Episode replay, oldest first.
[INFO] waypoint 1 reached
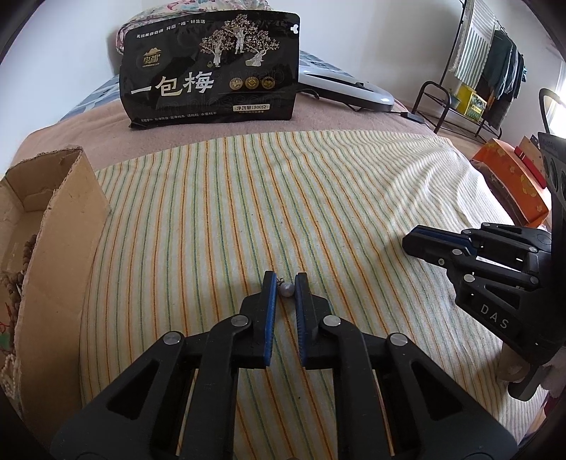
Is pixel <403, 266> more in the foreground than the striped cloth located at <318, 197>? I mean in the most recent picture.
yes
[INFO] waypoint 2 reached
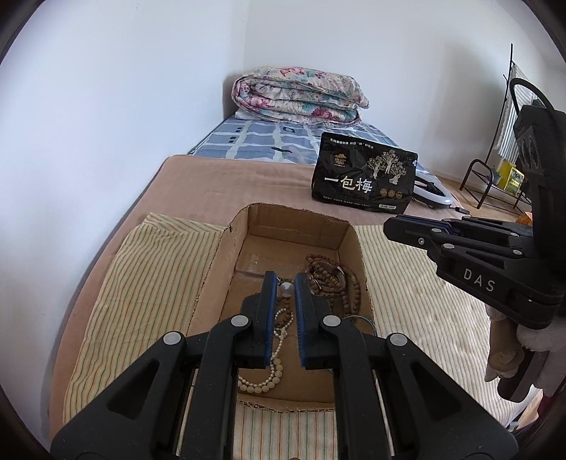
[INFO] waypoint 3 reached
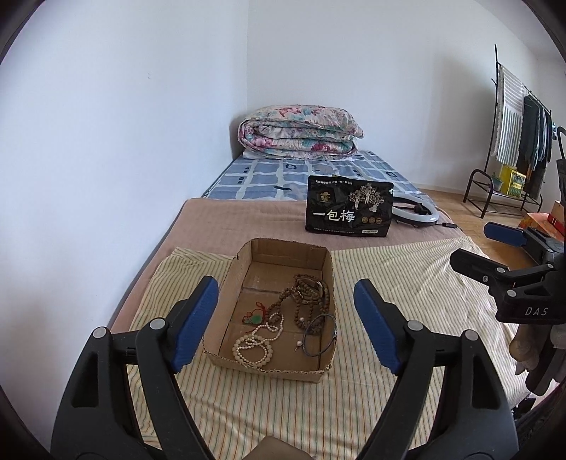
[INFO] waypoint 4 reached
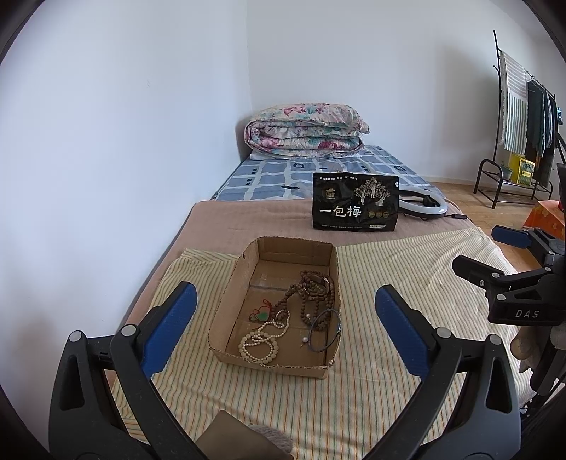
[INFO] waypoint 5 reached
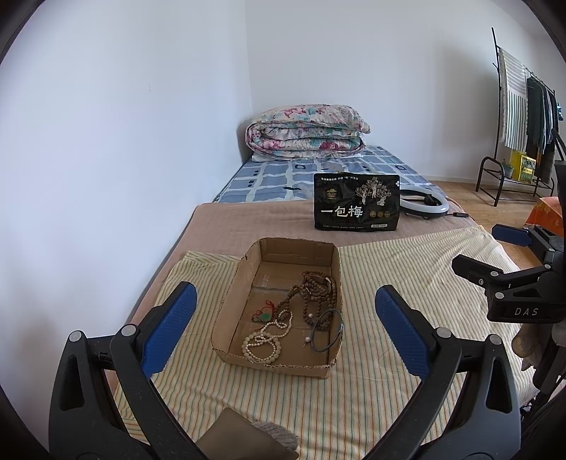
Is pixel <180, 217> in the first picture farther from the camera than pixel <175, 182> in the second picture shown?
no
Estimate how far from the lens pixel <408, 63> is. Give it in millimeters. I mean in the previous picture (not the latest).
1217
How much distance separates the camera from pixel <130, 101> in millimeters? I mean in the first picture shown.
196
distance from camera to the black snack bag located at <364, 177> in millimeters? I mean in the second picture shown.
447
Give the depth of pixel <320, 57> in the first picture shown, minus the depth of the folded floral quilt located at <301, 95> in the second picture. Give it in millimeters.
219
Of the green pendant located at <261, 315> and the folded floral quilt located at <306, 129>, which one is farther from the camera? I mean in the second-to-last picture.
folded floral quilt
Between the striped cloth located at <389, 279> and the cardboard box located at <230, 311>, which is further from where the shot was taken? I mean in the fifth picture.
striped cloth
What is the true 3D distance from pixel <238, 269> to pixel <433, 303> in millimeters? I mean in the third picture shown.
409
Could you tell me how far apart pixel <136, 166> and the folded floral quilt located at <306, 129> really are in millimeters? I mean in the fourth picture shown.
996
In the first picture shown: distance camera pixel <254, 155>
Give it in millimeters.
201
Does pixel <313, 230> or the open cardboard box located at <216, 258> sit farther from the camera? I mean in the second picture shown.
pixel <313, 230>
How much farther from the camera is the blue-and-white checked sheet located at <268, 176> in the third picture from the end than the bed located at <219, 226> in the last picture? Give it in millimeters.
357
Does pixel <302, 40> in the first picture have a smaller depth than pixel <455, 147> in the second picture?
yes
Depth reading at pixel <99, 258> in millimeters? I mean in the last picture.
295
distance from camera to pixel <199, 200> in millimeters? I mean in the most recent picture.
739
